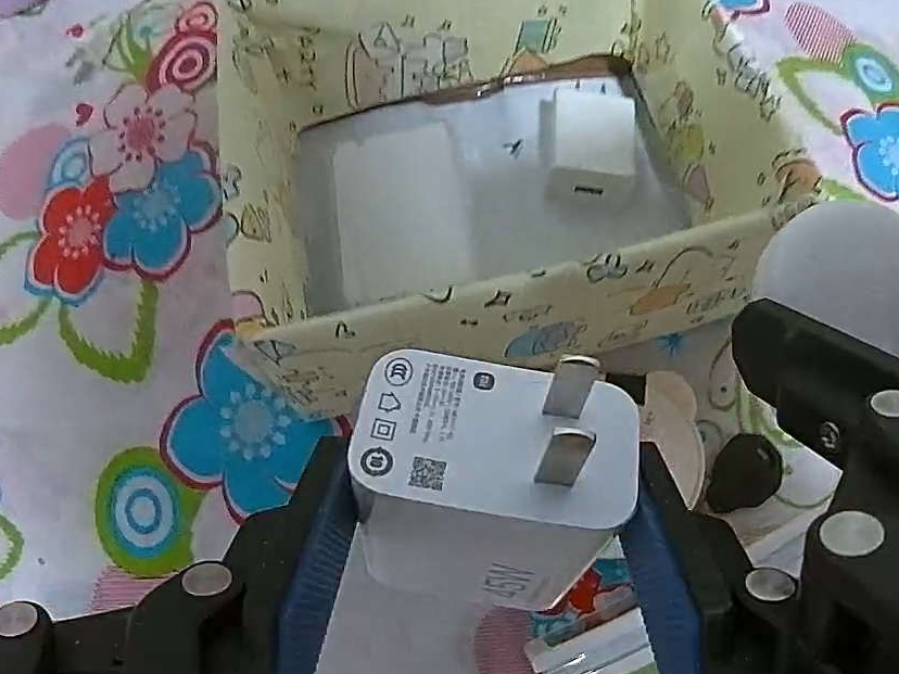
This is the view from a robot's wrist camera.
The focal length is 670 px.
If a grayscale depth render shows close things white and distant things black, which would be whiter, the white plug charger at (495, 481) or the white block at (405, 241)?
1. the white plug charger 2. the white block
1.
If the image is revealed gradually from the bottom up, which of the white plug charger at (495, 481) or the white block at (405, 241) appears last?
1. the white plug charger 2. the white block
2.
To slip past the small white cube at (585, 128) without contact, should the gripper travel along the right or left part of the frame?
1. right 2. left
2.
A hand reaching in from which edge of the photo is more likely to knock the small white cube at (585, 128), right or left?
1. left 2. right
2.
